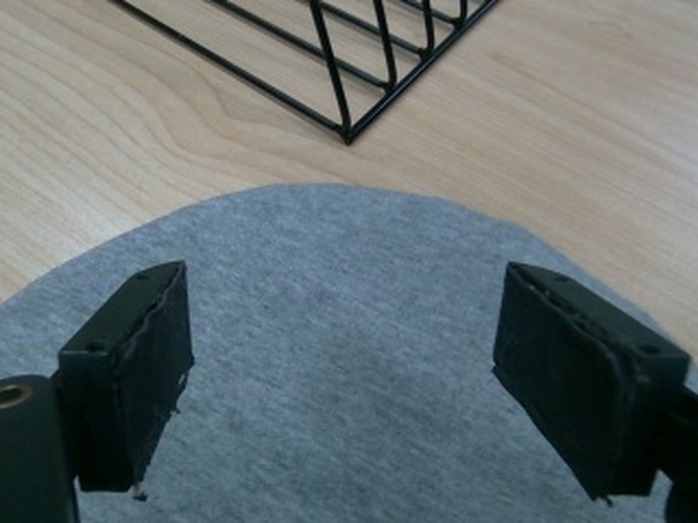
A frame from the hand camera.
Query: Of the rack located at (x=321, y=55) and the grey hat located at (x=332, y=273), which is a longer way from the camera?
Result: the rack
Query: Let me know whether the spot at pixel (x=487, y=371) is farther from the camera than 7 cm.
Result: yes
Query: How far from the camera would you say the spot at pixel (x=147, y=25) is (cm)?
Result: 21.2 cm
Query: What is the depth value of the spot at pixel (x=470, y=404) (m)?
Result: 0.140 m
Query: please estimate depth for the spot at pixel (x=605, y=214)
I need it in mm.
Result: 186 mm
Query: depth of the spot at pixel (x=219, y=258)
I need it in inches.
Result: 5.9 in
